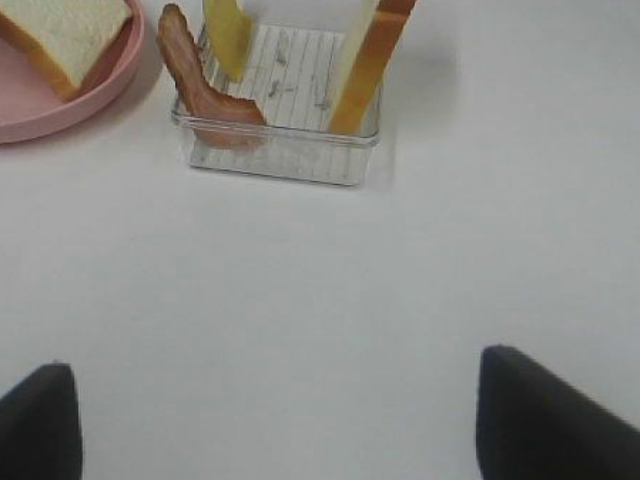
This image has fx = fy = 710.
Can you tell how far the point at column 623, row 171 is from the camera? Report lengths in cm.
approximately 50.5 cm
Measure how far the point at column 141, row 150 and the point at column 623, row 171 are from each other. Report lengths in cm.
approximately 33.1 cm
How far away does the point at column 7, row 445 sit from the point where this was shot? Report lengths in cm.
approximately 8.8 cm
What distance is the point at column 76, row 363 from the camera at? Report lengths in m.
approximately 0.383 m
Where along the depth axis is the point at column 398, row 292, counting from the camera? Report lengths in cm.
approximately 42.8 cm
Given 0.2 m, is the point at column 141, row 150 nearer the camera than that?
no
